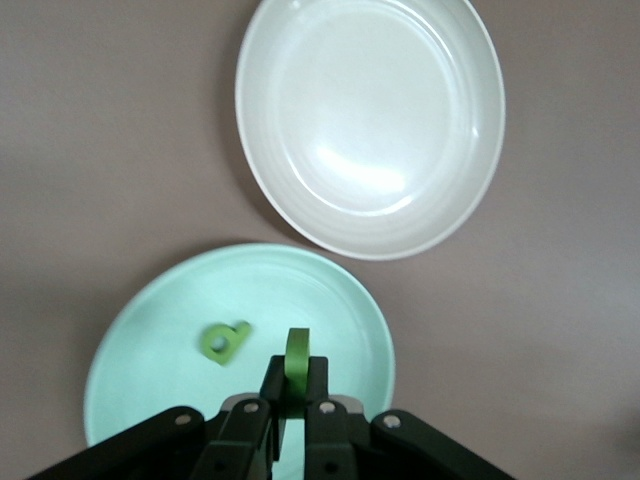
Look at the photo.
1. Tell me the distance from the viewpoint to pixel 151,132. (Unit: inches) Digits only.
9.3
2. Tell me the distance from the viewpoint to the green letter near 298,351. (Unit: inches) Digits only.
5.6
3. Tell me the distance from the viewpoint to pixel 112,126. (Unit: inches) Digits only.
9.0
4. Tell me the distance from the viewpoint to pixel 109,181. (Unit: inches) Digits only.
9.1
5. Tell me the distance from the viewpoint to pixel 97,72. (Unit: inches) Digits only.
8.7
6. Tell me the distance from the viewpoint to pixel 363,259. (Unit: inches) Digits only.
11.5
7. Quick one: depth of pixel 545,262? (Unit: inches) Digits only.
13.8
8. Under 23 inches from the camera, pixel 372,160? (yes/no)
yes
